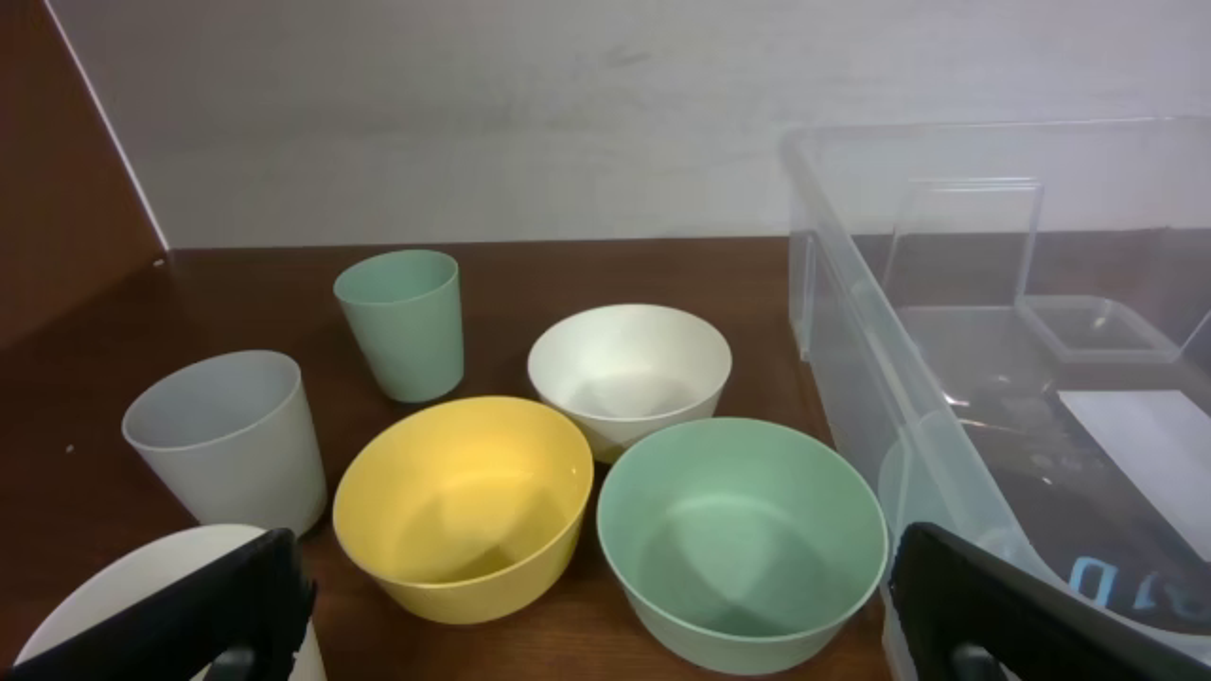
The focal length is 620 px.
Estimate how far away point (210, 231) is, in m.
0.66
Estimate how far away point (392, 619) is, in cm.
27.8
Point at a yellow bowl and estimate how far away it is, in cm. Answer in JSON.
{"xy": [464, 485], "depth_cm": 31.4}
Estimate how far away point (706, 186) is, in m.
0.59
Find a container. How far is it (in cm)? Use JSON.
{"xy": [742, 530], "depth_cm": 30.6}
